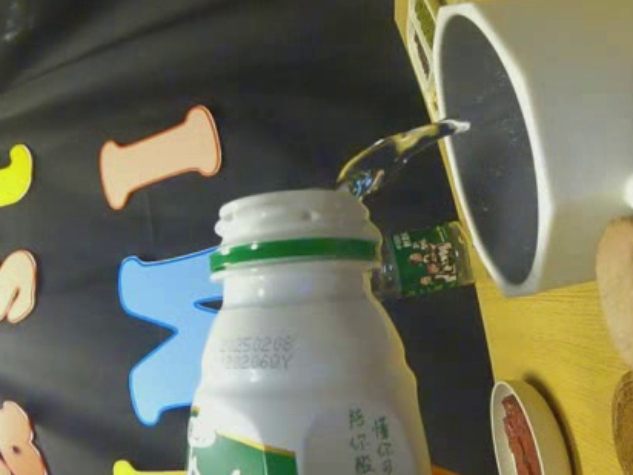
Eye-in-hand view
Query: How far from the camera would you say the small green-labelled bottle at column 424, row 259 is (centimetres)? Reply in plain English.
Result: From the lens, the small green-labelled bottle at column 424, row 259 is about 40.7 cm away.
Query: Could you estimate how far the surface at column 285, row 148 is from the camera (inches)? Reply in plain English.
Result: In this image, the depth of the surface at column 285, row 148 is roughly 36.6 in.
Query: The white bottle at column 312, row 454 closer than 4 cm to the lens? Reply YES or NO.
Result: NO.
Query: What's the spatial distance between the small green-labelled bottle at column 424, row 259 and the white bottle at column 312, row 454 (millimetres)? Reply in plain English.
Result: Measured point to point, the small green-labelled bottle at column 424, row 259 and the white bottle at column 312, row 454 are 335 mm apart.
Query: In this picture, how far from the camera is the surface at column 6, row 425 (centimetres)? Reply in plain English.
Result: From where the picture was taken, the surface at column 6, row 425 is about 93.8 cm away.
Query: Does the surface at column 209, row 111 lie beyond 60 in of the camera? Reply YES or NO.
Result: NO.
